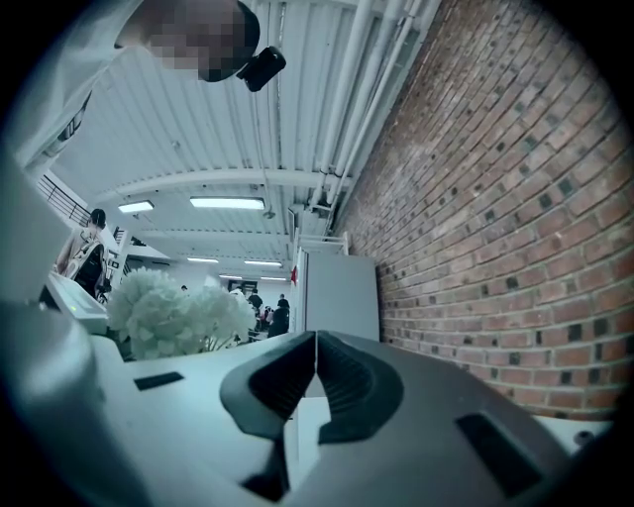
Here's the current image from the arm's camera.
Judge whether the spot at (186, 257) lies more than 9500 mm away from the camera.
Nope.

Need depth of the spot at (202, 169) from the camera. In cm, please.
173.0 cm.

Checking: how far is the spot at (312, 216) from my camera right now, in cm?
236.1 cm.

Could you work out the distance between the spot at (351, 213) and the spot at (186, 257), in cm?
497.6 cm.

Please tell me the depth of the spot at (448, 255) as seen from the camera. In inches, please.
20.6 in.

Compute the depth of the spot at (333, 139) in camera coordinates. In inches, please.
45.3 in.

